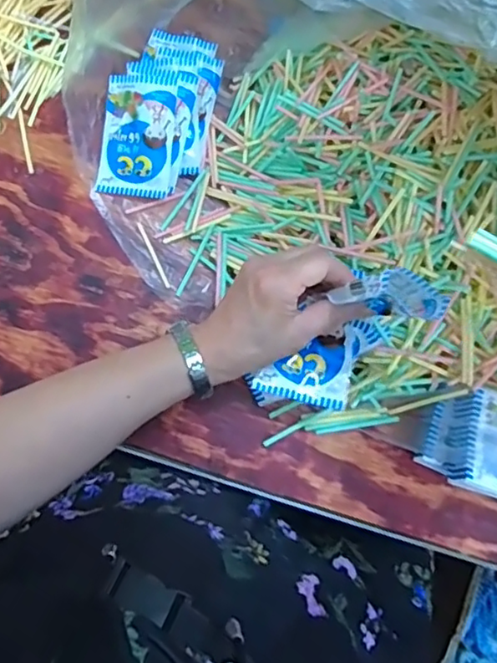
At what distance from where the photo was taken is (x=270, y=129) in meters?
0.484

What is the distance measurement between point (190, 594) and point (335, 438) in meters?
0.183

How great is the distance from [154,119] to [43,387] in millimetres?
242

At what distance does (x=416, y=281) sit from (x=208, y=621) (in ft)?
0.762

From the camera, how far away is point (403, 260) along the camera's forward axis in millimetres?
464

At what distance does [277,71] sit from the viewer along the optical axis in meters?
0.483

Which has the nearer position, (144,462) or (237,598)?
(237,598)

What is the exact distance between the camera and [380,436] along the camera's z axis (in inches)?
19.48

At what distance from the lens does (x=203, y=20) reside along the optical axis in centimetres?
51.1

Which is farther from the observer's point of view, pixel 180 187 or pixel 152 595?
pixel 180 187

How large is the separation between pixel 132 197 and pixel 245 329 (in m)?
0.175

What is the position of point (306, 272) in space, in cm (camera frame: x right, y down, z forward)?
(3.7, -4.0, 39.0)

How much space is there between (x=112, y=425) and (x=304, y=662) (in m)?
0.170

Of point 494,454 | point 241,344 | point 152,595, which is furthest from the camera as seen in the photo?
point 494,454

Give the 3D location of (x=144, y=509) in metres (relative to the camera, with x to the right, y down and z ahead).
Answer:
(-0.074, 0.120, 0.429)

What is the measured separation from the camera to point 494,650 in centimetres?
65.4

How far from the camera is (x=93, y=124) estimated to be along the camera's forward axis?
1.581ft

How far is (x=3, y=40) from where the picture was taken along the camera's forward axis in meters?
0.481

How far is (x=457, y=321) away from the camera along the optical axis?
0.468 m

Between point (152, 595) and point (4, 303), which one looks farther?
point (4, 303)

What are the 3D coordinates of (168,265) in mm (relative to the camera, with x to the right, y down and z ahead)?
(-70, -58, 496)

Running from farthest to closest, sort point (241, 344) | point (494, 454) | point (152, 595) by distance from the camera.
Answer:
1. point (494, 454)
2. point (241, 344)
3. point (152, 595)

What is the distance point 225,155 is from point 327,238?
11.8 centimetres
